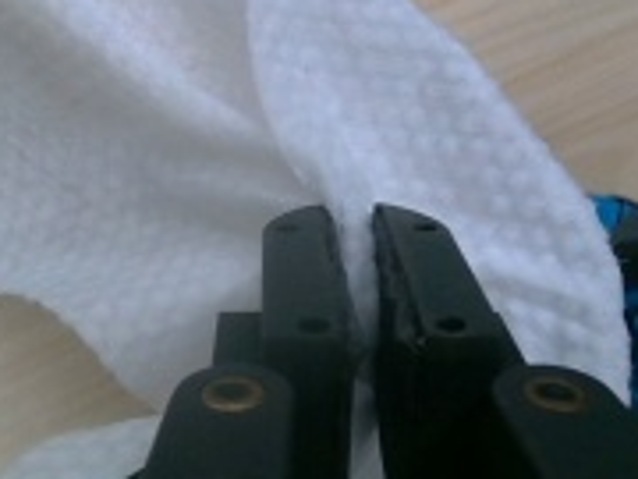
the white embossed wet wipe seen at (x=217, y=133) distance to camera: 0.097 metres
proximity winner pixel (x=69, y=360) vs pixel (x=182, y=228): Pixel (x=182, y=228)
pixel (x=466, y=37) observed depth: 0.206 metres
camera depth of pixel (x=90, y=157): 0.106 metres
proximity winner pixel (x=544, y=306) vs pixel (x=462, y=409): Pixel (x=462, y=409)
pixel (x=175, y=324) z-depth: 0.102 metres
